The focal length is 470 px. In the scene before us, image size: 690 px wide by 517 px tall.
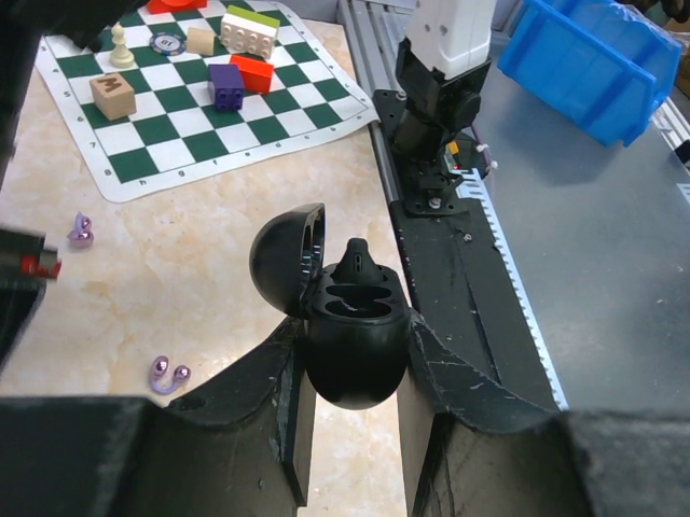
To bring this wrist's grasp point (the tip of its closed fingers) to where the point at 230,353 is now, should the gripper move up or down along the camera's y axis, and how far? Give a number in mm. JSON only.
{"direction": "down", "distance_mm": 59}

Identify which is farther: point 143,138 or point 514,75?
point 514,75

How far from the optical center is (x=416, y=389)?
106mm

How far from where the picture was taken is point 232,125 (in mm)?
515

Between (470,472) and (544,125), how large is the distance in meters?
0.70

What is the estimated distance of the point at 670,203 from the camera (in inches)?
25.47

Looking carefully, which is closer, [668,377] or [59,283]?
[59,283]

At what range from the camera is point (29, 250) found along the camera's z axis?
0.22m

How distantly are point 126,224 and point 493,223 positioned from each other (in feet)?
1.26

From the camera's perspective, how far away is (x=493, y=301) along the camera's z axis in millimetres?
475

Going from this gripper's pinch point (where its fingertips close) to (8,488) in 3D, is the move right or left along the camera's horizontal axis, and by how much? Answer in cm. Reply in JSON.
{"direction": "left", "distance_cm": 2.6}

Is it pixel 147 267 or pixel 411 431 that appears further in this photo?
pixel 147 267

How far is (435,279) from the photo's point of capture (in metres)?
0.47

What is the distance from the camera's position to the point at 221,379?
9.0 centimetres

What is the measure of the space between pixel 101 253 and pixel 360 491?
28.9 cm

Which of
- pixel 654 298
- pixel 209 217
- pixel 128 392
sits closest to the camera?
pixel 128 392

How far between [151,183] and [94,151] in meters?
0.07

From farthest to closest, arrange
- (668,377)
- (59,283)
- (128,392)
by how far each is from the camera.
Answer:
(668,377), (59,283), (128,392)

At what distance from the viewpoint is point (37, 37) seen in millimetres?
217

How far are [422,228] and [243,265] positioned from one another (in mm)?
195

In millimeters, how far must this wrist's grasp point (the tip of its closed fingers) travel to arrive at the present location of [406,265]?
332

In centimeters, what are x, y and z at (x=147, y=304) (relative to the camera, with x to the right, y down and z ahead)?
(-16.4, 3.8, 38.8)

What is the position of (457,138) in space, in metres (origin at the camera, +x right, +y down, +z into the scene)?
(0.147, -0.156, 0.603)

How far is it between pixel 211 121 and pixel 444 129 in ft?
0.83

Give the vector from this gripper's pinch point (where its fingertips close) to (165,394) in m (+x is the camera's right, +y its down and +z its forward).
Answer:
(-0.139, 0.084, 0.204)

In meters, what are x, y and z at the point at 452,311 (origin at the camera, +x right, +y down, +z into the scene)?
(0.106, 0.053, 0.460)

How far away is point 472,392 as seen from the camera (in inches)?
3.36
